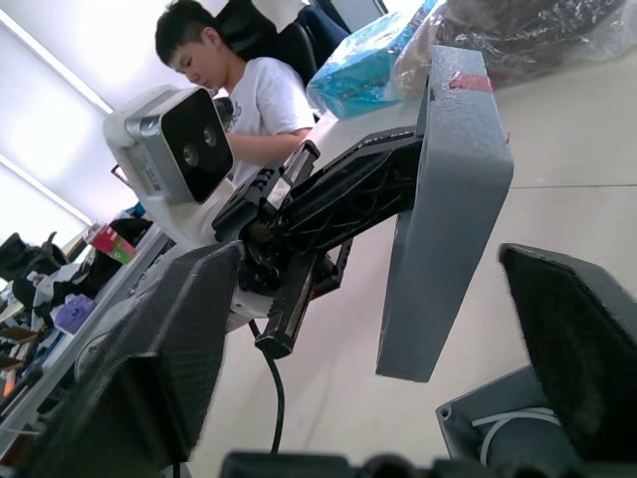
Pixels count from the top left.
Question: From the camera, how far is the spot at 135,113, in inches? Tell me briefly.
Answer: The z-distance from the camera to the spot at 135,113 is 6.6 inches.

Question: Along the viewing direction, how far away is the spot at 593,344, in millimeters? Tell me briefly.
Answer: Along the camera's viewing axis, the spot at 593,344 is 68 millimeters out.

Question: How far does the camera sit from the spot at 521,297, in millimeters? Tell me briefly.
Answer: The depth of the spot at 521,297 is 93 millimeters.

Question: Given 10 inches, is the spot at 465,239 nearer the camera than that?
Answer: yes

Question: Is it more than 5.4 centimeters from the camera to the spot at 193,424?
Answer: yes

